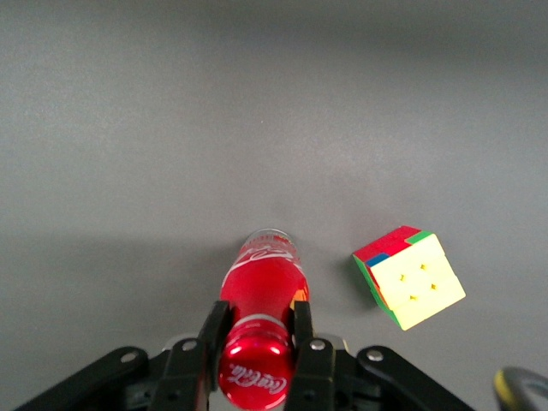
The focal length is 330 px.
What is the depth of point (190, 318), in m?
0.29
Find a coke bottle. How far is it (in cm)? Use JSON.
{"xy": [261, 309], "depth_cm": 14.1}
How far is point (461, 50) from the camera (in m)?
0.29
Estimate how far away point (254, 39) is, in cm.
28.2
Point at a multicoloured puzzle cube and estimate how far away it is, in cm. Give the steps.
Position in the image: (409, 276)
Opposite edges: (387, 234), (432, 316)
Apparent size = √((432 - 387)² + (316 - 234)²) = 94 px
Real size ≈ 7.4 cm
Depth = focal length × real size / apparent size = 330 × 7.4 / 94 = 26.0 cm
